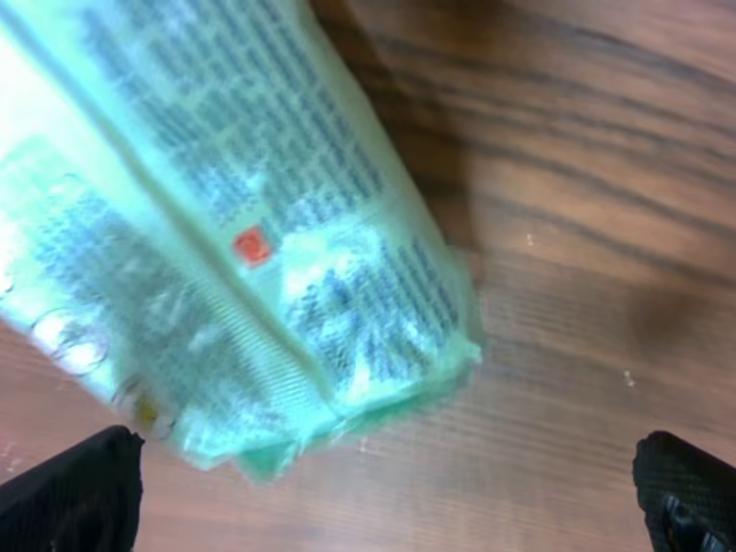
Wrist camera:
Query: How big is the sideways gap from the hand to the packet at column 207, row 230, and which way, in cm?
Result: Left by 2.9cm
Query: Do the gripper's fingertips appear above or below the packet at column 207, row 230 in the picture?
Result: Below
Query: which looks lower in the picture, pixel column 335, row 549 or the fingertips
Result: Pixel column 335, row 549
